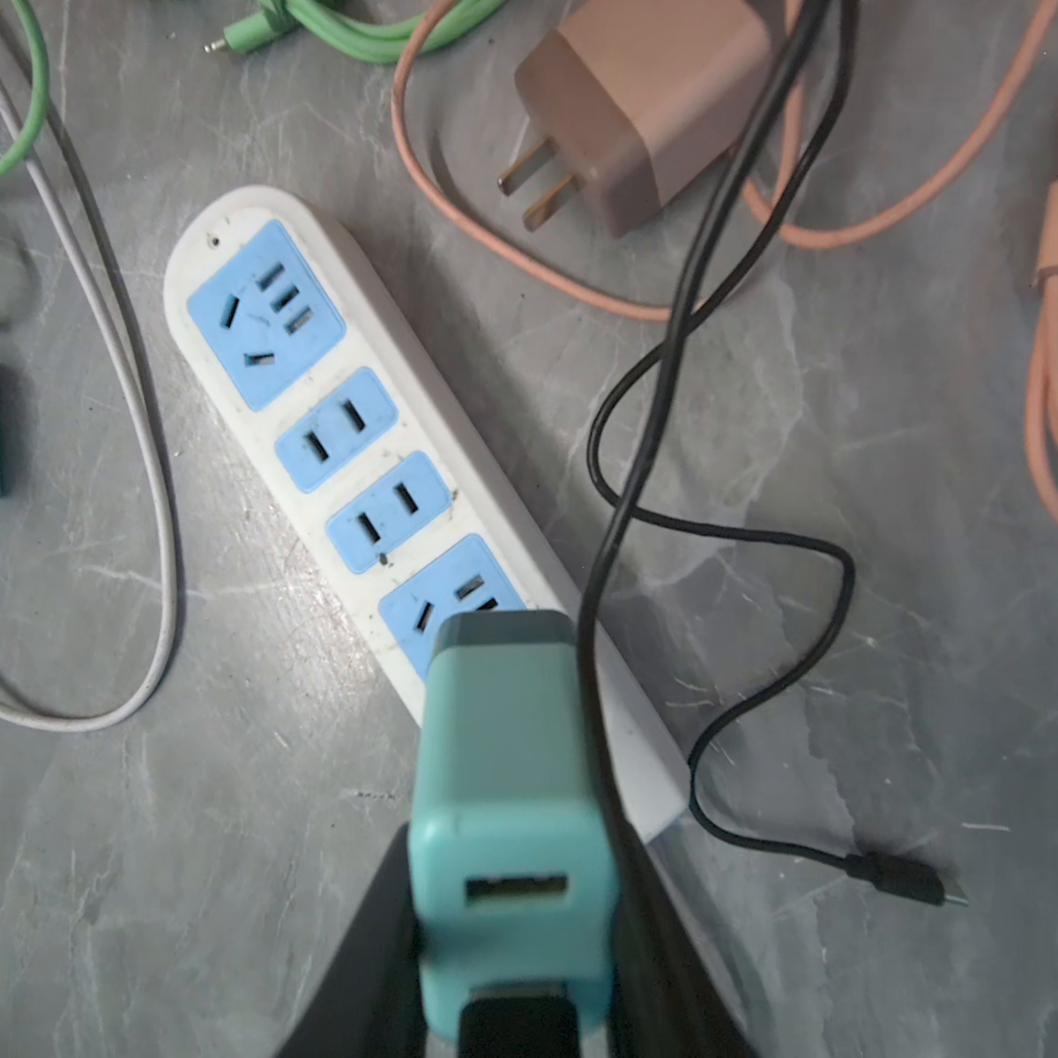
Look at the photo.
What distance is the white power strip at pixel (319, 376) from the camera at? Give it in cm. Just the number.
15.3

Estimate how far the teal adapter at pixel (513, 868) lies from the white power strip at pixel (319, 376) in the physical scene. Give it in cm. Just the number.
12.1

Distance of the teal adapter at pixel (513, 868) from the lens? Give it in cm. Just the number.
7.1

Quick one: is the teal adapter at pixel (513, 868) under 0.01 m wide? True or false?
false

